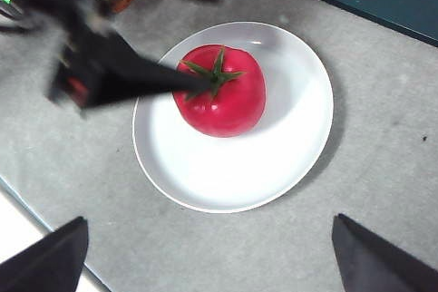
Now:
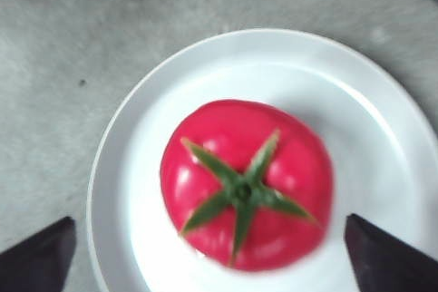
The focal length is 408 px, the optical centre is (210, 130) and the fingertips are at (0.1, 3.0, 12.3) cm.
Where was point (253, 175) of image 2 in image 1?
[216, 68]
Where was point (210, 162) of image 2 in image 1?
[197, 69]
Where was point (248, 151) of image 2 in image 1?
[212, 58]
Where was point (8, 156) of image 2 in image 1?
[72, 137]
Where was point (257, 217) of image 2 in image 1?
[221, 86]
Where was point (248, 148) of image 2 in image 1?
[212, 56]
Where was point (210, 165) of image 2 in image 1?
[197, 71]
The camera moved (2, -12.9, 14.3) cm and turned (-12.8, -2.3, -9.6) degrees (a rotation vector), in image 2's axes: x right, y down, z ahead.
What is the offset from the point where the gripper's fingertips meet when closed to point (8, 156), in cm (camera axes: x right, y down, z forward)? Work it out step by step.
In image 1: (72, 137)
Lens distortion: small
Without the rotation = (72, 137) rotated by (12.8, 2.3, 9.6) degrees = (95, 23)
Disparity in y = 23 − 156 = -133 px
Pixels from centre = 23 − 130 = -107 px
Depth = (focal length × move down − pixels from centre × move ahead) ÷ disparity = (408 × (-12.9) − (-107) × 14.3) ÷ (-133) = (-5263.2 − (-1530.1)) ÷ (-133) = -3733.1 ÷ (-133) = 28.1 cm
Right of the camera ≈ -13.7 cm
Down from the camera ≈ 1.8 cm
From the fingertips = (right, down, depth) − fingertips = (-13.7, 1.8, 28.1) − (0.1, 3.0, 12.3) = (-13.8, -1.2, 15.8) cm
Is that point where the fingertips would close? no
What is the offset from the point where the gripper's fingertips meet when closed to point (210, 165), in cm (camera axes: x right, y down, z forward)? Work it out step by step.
In image 1: (197, 71)
Lens distortion: small
Without the rotation = (197, 71) rotated by (12.8, 2.3, 9.6) degrees = (232, -26)
Disparity in y = -26 − 165 = -191 px
Pixels from centre = -26 − 130 = -156 px
Depth = (focal length × move down − pixels from centre × move ahead) ÷ disparity = (408 × (-12.9) − (-156) × 14.3) ÷ (-191) = (-5263.2 − (-2230.8)) ÷ (-191) = -3032.4 ÷ (-191) = 15.9 cm
Right of the camera = (x − centre x) × depth ÷ focal length = (210 − 210) × 15.9 ÷ 408 = 0.0 cm
Down from the camera = (y − centre y) × depth ÷ focal length = (165 − 130) × 15.9 ÷ 408 = 1.4 cm
From the fingertips = (right, down, depth) − fingertips = (0.0, 1.4, 15.9) − (0.1, 3.0, 12.3) = (-0.1, -1.6, 3.6) cm
Is that point where the fingertips would close? no
